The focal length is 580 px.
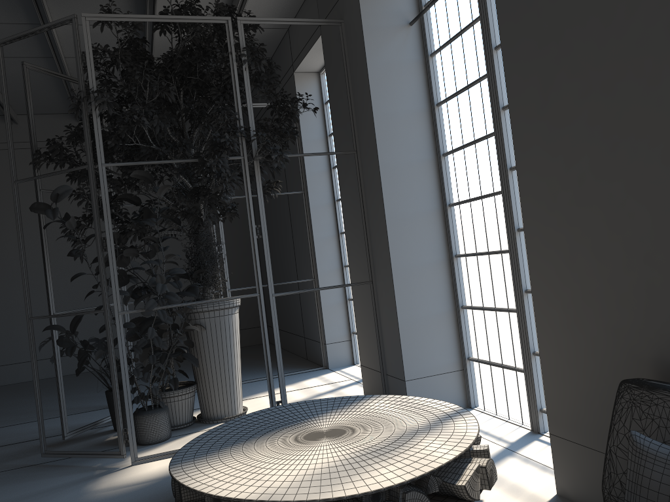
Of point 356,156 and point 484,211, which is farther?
point 356,156

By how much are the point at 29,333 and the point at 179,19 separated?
109 inches

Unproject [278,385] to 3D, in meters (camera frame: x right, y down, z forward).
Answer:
(-0.64, 1.53, 6.59)

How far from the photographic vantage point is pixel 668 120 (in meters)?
2.15

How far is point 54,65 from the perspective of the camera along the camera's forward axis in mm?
7610

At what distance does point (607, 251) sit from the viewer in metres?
2.50

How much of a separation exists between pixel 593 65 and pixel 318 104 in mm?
5235

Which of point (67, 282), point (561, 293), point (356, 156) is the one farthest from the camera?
point (67, 282)

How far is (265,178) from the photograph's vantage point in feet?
31.1

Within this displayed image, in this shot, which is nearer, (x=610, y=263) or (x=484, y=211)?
(x=610, y=263)

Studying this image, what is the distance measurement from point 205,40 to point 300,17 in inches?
60.0

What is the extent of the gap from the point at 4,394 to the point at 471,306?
23.2 feet

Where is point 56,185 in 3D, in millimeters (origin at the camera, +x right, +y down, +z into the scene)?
(-4606, -1088, 9600)

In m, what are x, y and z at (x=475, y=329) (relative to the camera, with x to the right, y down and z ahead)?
(1.12, 0.63, 4.63)

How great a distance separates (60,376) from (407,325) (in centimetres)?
306

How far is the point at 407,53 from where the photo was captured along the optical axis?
480 centimetres

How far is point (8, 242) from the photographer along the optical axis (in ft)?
30.6

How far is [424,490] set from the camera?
2.58 m

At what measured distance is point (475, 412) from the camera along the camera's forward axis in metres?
4.63

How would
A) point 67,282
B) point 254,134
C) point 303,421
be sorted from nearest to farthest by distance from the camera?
point 303,421 → point 254,134 → point 67,282

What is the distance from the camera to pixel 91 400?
706cm

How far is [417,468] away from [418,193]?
2.63 metres
